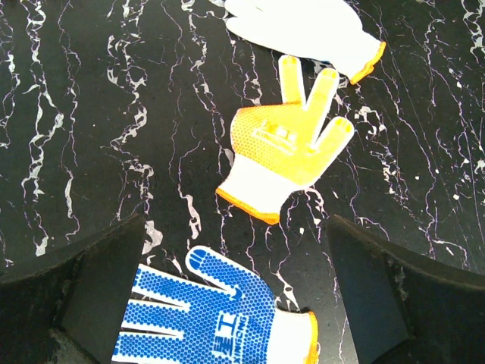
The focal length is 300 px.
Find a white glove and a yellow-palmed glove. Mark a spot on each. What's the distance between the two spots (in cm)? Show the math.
White glove: pixel (315, 29), depth ≈ 39.7 cm
Yellow-palmed glove: pixel (282, 157), depth ≈ 33.9 cm
Difference in the image plane ≈ 18.6 cm
Depth difference = 39.7 - 33.9 = 5.8 cm
Distance = √(difference in the image plane² + depth difference²) = √(18.6² + 5.8²) = 19.5 cm
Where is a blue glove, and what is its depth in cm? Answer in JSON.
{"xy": [231, 322], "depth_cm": 31.0}
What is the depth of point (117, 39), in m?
0.410
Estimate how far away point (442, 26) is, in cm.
40.8
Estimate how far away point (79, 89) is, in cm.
39.0
